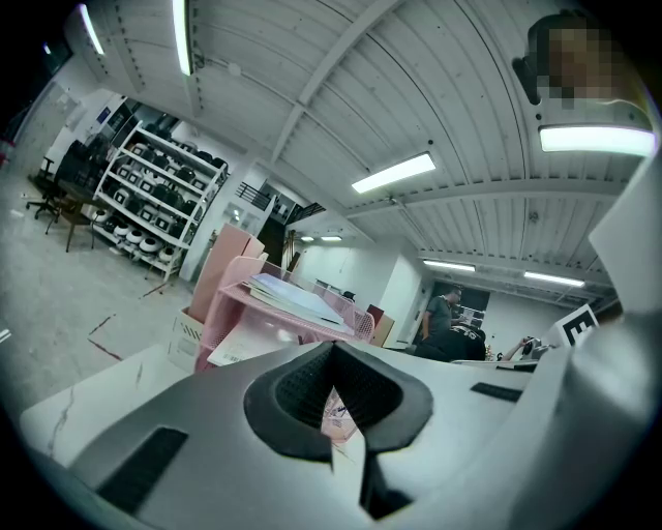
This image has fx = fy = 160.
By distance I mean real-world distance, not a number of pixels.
> Tell me the distance between the point at (338,136) and the point at (207,186).
Roughly 2.08 metres in a straight line.
> Determine whether the point at (382,260) is positioned at a distance of less than 2 metres from the camera. Yes or no?
no
> What is the Euclidean distance between the point at (424,264) and the point at (392,331)?
Just about 2.02 metres.
> Where along the depth axis is the point at (460,272), counting from the camera?
Close to 3.51 metres.
> Check: the point at (207,186) nearer than 1.4 metres to camera? Yes or no?
no
> Which is nearest the camera out of the point at (392,331) and the point at (338,136)?
It looks like the point at (338,136) is nearer.
